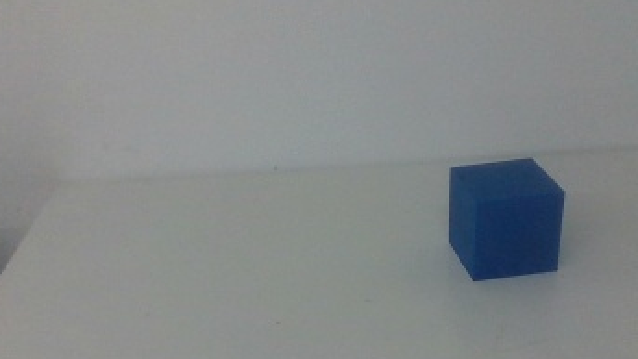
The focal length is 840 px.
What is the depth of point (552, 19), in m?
0.572
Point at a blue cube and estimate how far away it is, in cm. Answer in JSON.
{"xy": [505, 197], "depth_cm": 45.8}
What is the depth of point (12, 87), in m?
0.590
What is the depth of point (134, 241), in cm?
55.0
